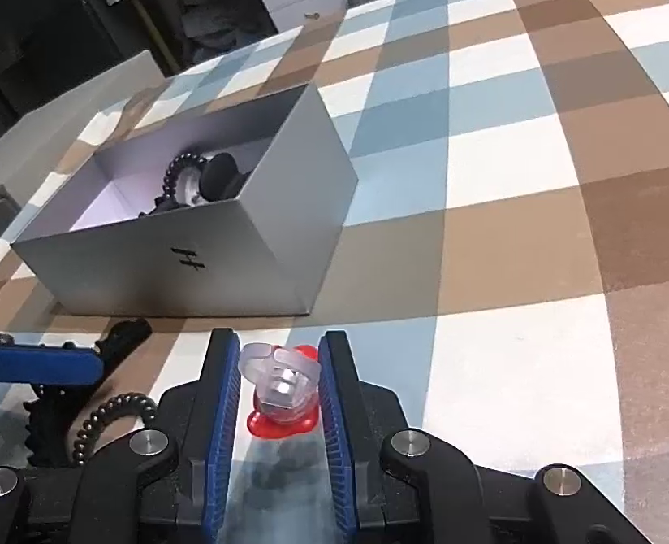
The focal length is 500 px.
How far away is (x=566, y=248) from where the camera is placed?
0.182m

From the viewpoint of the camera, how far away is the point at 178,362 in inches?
8.86

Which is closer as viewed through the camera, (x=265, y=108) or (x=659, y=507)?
(x=659, y=507)

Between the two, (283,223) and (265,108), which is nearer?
(283,223)

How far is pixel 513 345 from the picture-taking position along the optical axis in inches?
6.45

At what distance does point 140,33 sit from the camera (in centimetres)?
191.0

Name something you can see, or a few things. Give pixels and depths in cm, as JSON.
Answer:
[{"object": "checked cloth", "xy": [633, 235], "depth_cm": 17.0}]

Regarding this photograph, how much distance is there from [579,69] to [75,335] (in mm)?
349

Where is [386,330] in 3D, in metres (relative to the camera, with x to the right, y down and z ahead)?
(0.020, 0.023, 0.192)

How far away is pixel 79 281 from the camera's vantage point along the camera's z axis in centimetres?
25.5

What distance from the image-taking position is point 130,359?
0.240m

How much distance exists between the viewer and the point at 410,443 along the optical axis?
82 millimetres

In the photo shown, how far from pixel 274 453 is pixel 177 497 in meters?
0.104

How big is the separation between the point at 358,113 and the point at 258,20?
1.790 metres

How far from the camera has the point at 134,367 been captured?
234 mm

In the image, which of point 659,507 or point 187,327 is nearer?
point 659,507

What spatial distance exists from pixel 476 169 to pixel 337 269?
0.086 m

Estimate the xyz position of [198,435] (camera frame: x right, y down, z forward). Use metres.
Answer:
(-0.023, 0.029, 0.082)
